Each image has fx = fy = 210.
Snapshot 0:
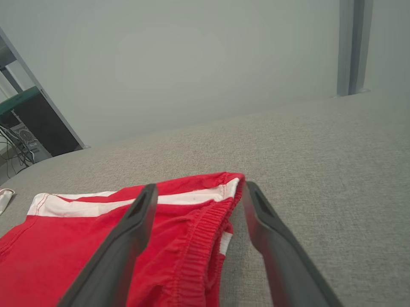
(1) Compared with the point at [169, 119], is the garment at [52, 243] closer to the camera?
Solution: Yes
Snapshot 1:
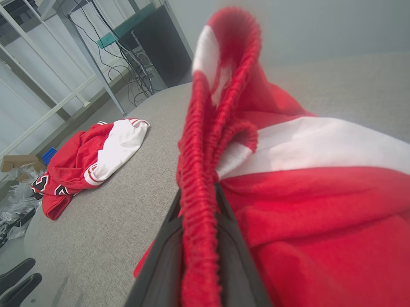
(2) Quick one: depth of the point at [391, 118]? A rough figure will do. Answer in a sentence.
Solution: The camera's distance to the point at [391, 118] comes out to 181 millimeters.
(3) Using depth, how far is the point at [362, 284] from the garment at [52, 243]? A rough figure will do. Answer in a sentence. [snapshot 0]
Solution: The estimated distance from the garment at [52, 243] to the point at [362, 284] is 300 millimeters.
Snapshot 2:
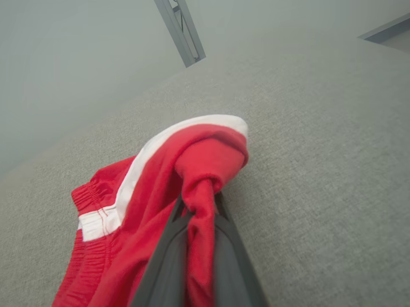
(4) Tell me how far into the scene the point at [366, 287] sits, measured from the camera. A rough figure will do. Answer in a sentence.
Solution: Along the camera's viewing axis, the point at [366, 287] is 102 millimeters out.
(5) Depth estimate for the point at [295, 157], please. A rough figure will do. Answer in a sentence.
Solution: The depth of the point at [295, 157] is 168 millimeters.
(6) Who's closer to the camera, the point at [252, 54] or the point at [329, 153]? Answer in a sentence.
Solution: For the point at [252, 54] versus the point at [329, 153], closer to the camera is the point at [329, 153].
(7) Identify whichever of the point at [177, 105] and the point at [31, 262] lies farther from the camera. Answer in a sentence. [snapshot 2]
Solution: Of the two, the point at [177, 105] and the point at [31, 262], the farther is the point at [177, 105].
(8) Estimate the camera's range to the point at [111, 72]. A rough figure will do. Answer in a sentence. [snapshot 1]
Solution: The camera is separated from the point at [111, 72] by 1959 millimeters.
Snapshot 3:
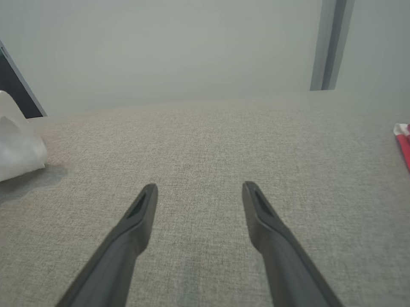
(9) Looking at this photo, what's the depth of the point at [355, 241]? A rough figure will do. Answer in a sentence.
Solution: The point at [355, 241] lies at roughly 133 millimeters from the camera.
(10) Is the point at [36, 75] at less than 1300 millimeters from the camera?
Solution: Yes
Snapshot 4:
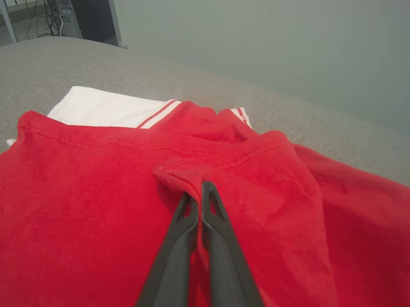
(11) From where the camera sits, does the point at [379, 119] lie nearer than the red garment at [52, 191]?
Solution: No
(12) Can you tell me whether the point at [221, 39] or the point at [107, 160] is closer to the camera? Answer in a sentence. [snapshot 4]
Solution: From the camera's viewpoint, the closer of the point at [221, 39] and the point at [107, 160] is the point at [107, 160].
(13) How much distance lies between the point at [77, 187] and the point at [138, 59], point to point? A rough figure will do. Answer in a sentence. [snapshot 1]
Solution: The direct distance between the point at [77, 187] and the point at [138, 59] works out to 1178 millimeters.
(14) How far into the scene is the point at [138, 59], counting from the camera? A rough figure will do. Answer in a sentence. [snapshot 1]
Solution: The point at [138, 59] lies at roughly 1301 millimeters from the camera.
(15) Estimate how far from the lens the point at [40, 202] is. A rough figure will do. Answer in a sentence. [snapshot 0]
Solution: The image puts the point at [40, 202] at a depth of 291 millimeters.
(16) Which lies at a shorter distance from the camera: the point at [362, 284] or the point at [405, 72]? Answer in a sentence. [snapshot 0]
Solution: Measured from the camera, the closer of the point at [362, 284] and the point at [405, 72] is the point at [362, 284].
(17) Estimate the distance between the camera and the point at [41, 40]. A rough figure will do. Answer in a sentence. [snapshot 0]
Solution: Measured from the camera, the point at [41, 40] is 646 millimeters away.
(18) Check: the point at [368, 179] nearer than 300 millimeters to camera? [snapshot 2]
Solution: Yes
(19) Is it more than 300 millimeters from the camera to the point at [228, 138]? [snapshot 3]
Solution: No
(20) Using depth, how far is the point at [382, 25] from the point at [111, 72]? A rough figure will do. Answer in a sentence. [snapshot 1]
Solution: As the crow flies, the point at [382, 25] to the point at [111, 72] is 2001 millimeters.
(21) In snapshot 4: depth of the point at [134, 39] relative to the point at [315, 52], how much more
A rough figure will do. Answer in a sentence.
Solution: How much farther the point at [134, 39] is than the point at [315, 52] from the camera: 221 millimeters.
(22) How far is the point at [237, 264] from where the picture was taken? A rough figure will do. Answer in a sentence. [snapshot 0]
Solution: Relative to the camera, the point at [237, 264] sits at a depth of 159 millimeters.
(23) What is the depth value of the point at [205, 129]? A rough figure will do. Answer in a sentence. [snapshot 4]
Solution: From the lens, the point at [205, 129] is about 194 millimeters away.
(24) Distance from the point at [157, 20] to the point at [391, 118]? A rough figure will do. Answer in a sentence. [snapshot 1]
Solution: The Euclidean distance from the point at [391, 118] to the point at [157, 20] measures 1503 millimeters.
